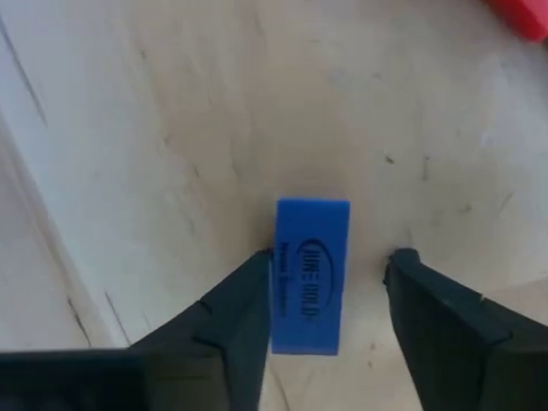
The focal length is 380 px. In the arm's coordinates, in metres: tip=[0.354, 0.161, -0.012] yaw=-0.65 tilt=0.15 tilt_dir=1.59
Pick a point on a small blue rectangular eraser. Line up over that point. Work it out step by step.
Small blue rectangular eraser: at (312, 275)
Where the gripper would land: (339, 270)
Offset right in the image: about -0.007 m
Offset up in the image: about 0.006 m
Image right, in the arm's axes = (cos(yaw), sin(yaw)) = (cos(-0.65), sin(-0.65)) = (0.796, -0.605)
Image up, in the arm's axes = (-sin(yaw), cos(yaw)) = (0.605, 0.796)
Move = offset right * image right + offset up * image up = -0.007 * (0.796, -0.605) + 0.006 * (0.605, 0.796) = (-0.002, 0.009) m
New position = tip + move = (0.354, 0.161) + (-0.002, 0.009) = (0.352, 0.170) m
Distance to move = sqrt((-0.002)^2 + 0.009^2) = 0.009 m
Already lined up (within 0.02 m)? 0.009 < 0.02, so yes
